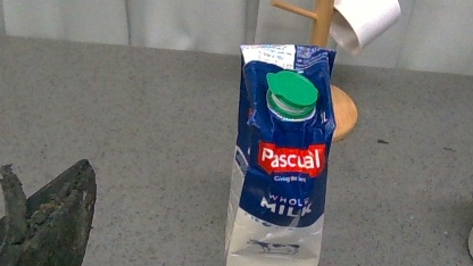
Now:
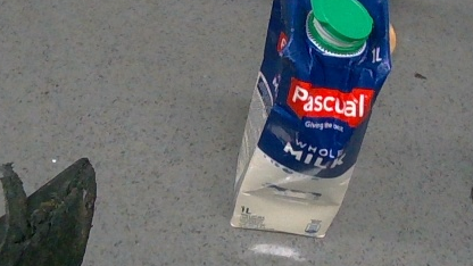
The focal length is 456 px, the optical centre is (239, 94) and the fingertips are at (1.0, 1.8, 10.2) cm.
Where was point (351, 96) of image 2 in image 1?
[308, 152]
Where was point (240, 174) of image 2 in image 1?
[228, 241]
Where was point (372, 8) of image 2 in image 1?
[316, 81]
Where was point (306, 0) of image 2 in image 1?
[264, 80]
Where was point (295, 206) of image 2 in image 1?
[278, 262]
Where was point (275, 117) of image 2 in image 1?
[250, 177]
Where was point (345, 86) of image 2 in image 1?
[302, 145]
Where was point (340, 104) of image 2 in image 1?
[301, 159]
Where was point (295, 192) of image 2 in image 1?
[276, 247]
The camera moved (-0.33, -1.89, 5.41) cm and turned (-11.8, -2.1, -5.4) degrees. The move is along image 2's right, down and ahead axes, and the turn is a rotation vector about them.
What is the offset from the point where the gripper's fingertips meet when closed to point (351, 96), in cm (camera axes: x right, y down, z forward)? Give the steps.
Same point in image 1: (308, 152)
Lens distortion: small
Without the rotation = (308, 152) rotated by (11.8, 2.1, 5.4) degrees = (323, 65)
Shift in y = 65 - 96 = -31 px
Pixels from centre = 65 - 94 = -29 px
Depth = (focal length * move down - pixels from centre * move ahead) / shift = (456 * (-1.89) - (-29) * 5.41) / (-31) = (-861.84 - (-156.89)) / (-31) = -704.95 / (-31) = 22.7 cm
Right of the camera = (x - centre x) * depth / focal length = (351 - 239) * 22.7 / 456 = 5.6 cm
Down from the camera = (y - centre y) * depth / focal length = (96 - 94) * 22.7 / 456 = 0.1 cm
From the fingertips = (right, down, depth) - fingertips = (5.6, 0.1, 22.7) - (1.0, 1.8, 10.2) = (4.6, -1.7, 12.5) cm
Would closing now pinch that exact spot? no
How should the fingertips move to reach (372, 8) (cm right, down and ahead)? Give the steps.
Same point in image 1: (316, 81)
Lens distortion: small
Without the rotation = (316, 81) rotated by (11.8, 2.1, 5.4) degrees = (341, -7)
Shift in x = 341 - 372 = -31 px
Pixels from centre = 341 - 239 = 102 px
Depth = (focal length * move right - pixels from centre * move ahead) / shift = (456 * (-0.33) - 102 * 5.41) / (-31) = (-150.48 - 551.82) / (-31) = -702.3 / (-31) = 22.7 cm
Right of the camera = (x - centre x) * depth / focal length = (372 - 239) * 22.7 / 456 = 6.6 cm
Down from the camera = (y - centre y) * depth / focal length = (8 - 94) * 22.7 / 456 = -4.3 cm
From the fingertips = (right, down, depth) - fingertips = (6.6, -4.3, 22.7) - (1.0, 1.8, 10.2) = (5.6, -6.1, 12.5) cm
Would closing now pinch that exact spot? no
